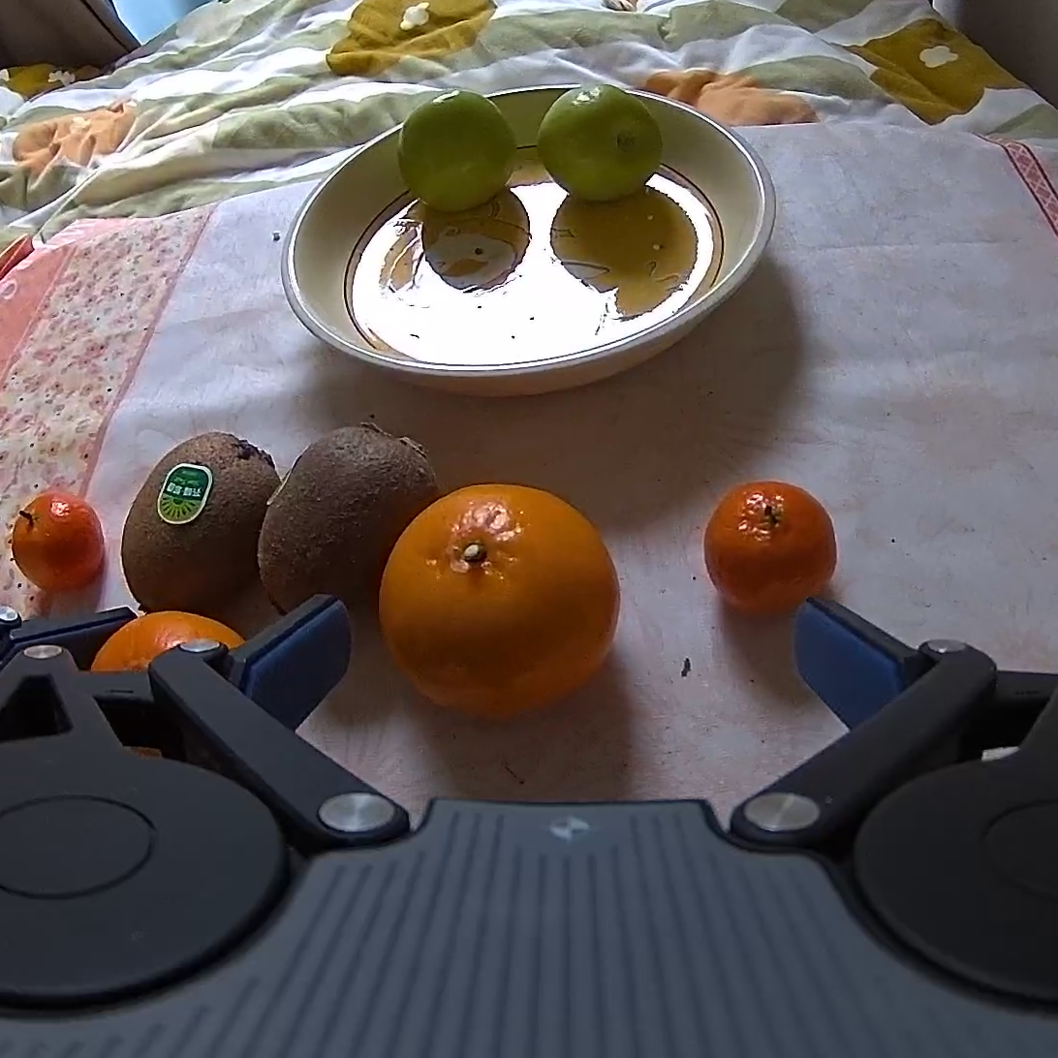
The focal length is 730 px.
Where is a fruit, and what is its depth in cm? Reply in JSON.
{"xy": [499, 595], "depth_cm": 16.4}
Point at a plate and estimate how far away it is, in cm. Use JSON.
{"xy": [537, 289], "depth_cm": 28.6}
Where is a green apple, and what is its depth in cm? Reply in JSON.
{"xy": [602, 144], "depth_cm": 28.6}
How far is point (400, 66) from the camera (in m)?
0.826
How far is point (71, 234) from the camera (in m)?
0.423
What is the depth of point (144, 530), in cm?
20.0
